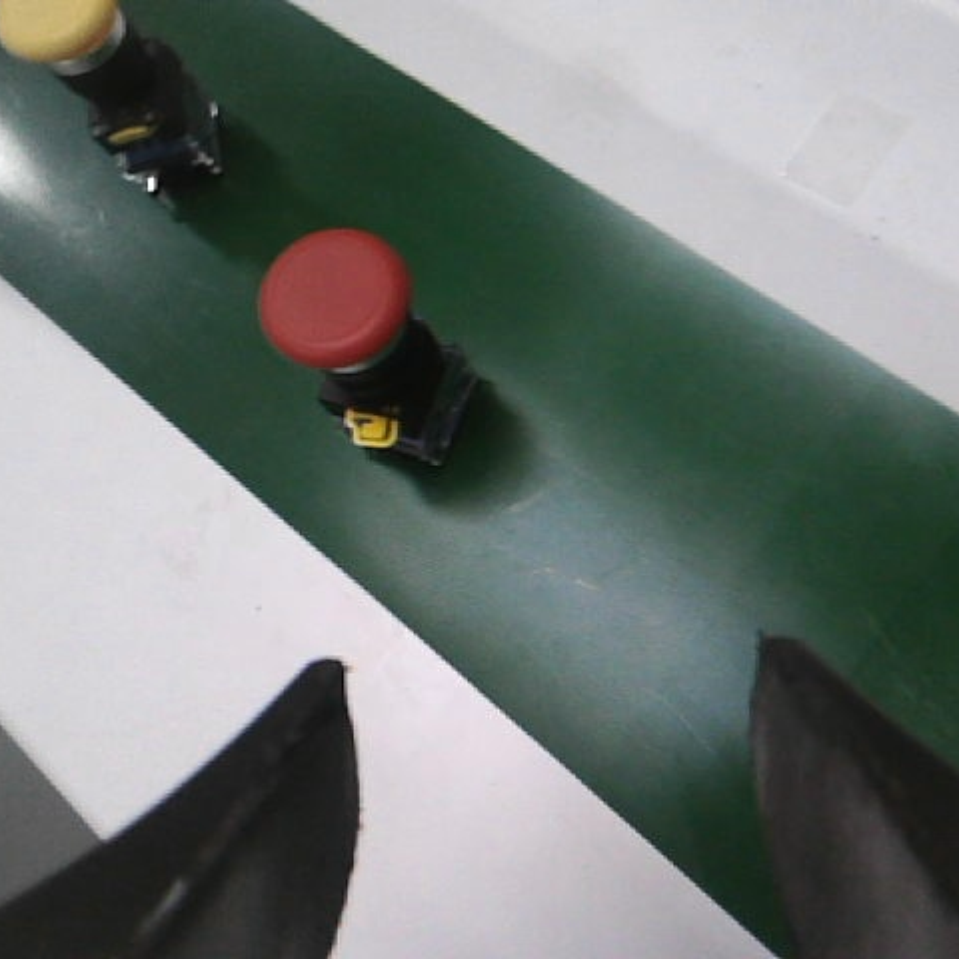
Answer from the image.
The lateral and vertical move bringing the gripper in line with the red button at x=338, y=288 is 54 millimetres left and 25 millimetres up.
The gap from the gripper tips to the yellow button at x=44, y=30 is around 273 millimetres.
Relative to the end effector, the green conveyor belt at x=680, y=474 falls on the right.
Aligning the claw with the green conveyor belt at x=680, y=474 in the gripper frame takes 35 millimetres right and 34 millimetres down.
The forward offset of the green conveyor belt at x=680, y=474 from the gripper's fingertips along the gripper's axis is 168 millimetres.
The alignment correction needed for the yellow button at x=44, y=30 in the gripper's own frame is 148 millimetres left and 85 millimetres up.
